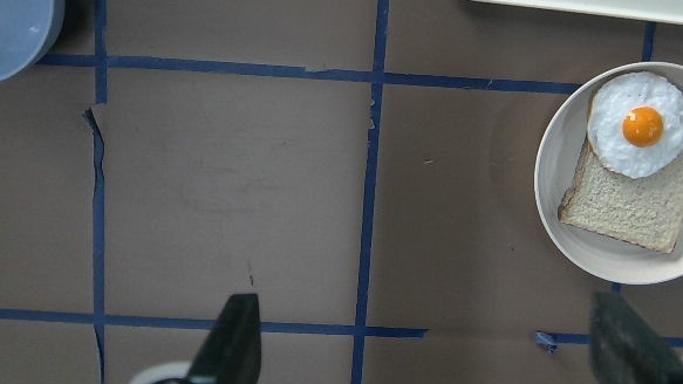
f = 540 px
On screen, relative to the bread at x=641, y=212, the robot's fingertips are lower.
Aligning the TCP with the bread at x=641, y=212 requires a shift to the right.
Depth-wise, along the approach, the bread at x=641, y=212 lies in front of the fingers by 32.1 cm.
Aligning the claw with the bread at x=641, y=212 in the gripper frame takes 22.0 cm to the right and 6.9 cm down.
